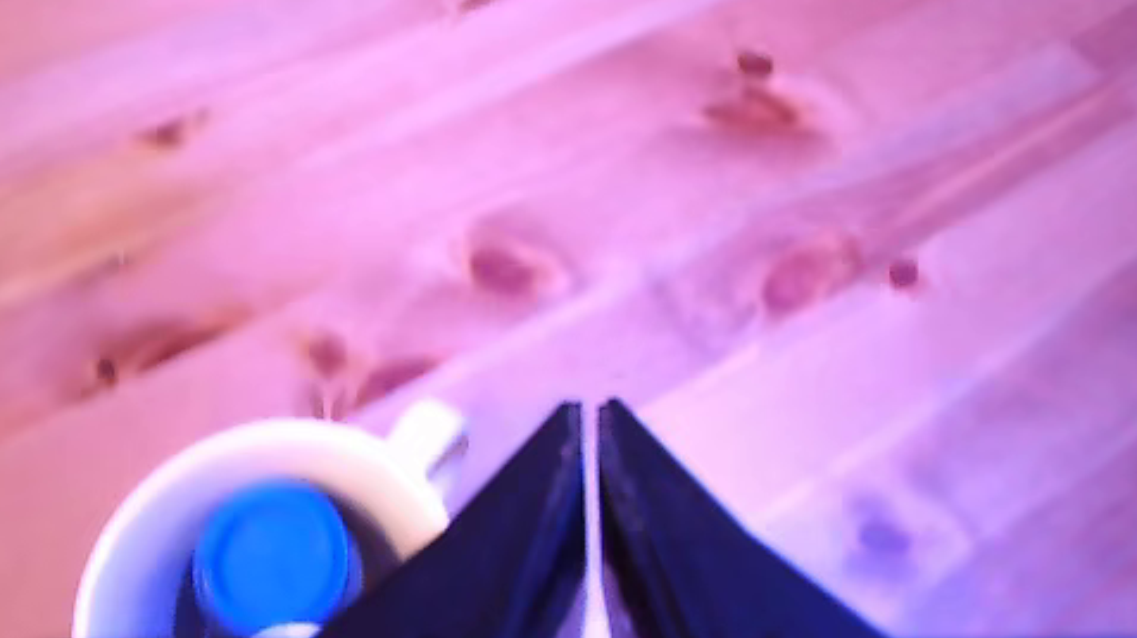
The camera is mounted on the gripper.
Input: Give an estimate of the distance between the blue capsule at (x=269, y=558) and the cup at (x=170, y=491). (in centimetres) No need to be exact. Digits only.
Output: 3
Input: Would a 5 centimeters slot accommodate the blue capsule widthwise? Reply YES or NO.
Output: YES
